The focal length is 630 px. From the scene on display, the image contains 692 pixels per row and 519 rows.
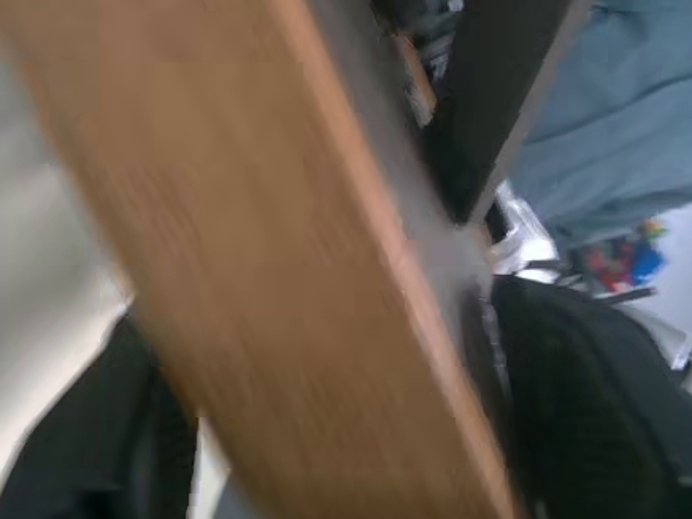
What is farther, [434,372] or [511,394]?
[511,394]

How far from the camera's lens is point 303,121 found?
0.183 ft

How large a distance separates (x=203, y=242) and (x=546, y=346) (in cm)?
4.5

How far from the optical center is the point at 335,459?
0.066m

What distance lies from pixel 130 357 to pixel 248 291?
0.023 metres

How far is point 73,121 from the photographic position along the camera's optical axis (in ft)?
0.200

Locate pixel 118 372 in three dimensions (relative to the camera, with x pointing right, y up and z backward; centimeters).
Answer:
(-2.7, -1.3, -7.2)

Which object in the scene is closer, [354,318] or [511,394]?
[354,318]

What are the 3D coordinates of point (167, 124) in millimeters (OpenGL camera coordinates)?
(-17, 13, -59)

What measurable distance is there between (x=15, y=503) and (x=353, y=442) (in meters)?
0.034

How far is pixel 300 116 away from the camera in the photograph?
0.056 meters

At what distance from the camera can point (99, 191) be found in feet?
0.205

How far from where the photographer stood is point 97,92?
0.060 m

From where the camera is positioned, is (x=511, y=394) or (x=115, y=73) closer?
(x=115, y=73)

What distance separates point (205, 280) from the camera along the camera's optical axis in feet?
0.205

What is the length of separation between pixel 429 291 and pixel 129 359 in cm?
3.8

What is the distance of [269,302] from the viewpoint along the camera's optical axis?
0.062 m

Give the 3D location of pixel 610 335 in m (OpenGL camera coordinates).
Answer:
(0.031, -0.009, -0.076)

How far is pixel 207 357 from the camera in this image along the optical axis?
0.214 ft

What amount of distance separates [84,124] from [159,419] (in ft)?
0.109
